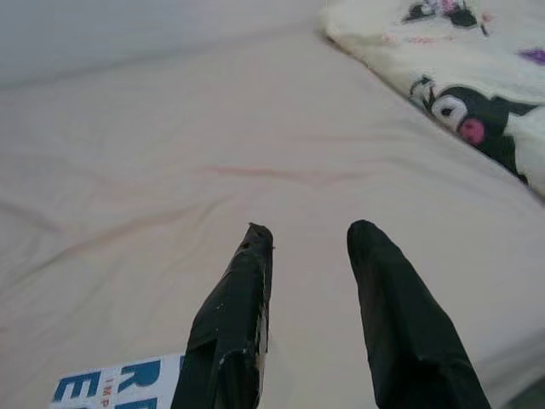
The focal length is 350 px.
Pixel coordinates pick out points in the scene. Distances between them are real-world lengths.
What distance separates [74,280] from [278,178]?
31.3cm

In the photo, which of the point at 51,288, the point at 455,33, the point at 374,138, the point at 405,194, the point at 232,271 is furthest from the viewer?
the point at 455,33

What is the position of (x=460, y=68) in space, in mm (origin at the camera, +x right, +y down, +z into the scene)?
(340, -258, 641)

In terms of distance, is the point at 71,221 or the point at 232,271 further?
the point at 71,221

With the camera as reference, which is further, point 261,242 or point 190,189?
point 190,189

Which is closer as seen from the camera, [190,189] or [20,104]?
[190,189]

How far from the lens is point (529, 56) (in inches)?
26.61

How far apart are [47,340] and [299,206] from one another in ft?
1.147

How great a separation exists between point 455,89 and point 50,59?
2.976 ft

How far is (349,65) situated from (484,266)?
0.533 meters

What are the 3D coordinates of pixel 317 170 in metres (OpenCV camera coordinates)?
(0.065, -0.058, 0.553)

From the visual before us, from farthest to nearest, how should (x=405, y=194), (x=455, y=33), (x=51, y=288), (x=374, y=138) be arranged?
(x=455, y=33), (x=374, y=138), (x=405, y=194), (x=51, y=288)

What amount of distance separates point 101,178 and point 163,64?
0.415m

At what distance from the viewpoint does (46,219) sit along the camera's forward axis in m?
0.511

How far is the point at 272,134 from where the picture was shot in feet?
2.046

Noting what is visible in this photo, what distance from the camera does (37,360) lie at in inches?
15.11

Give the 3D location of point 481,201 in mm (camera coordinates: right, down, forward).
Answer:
(293, -9, 496)

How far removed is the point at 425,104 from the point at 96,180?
585mm

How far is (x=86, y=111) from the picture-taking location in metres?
0.773

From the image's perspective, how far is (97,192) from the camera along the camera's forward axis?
0.544 m

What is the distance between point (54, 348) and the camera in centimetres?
39.1

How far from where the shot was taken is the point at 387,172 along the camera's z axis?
54.5 cm

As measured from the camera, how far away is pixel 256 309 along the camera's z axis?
0.220 ft
